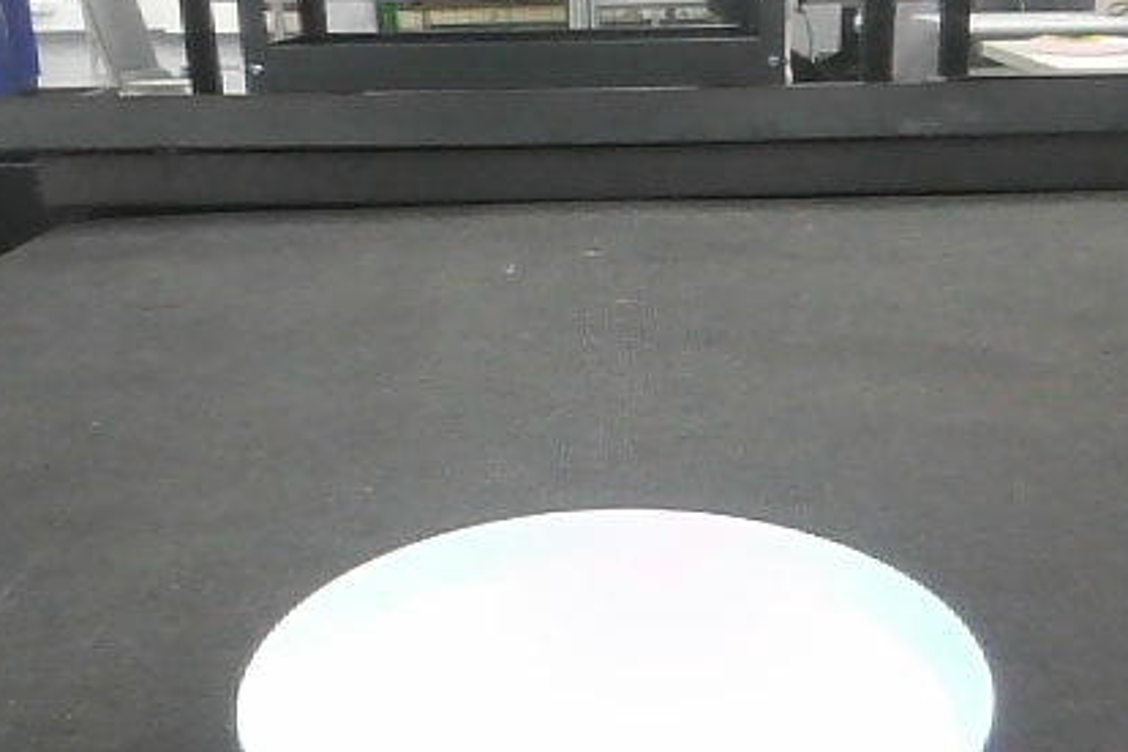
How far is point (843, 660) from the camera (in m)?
0.371
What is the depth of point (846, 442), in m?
0.541
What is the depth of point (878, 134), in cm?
98.3
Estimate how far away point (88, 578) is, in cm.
43.4
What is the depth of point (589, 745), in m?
0.331
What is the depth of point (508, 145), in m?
0.995
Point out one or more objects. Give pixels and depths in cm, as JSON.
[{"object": "black metal frame rack", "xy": [314, 61], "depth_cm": 173.1}]
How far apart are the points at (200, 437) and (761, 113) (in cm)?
56.8
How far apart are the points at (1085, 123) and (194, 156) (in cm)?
65.9
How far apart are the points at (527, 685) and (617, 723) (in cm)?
3.3
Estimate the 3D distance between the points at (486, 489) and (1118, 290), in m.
0.420
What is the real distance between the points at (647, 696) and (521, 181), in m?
0.737
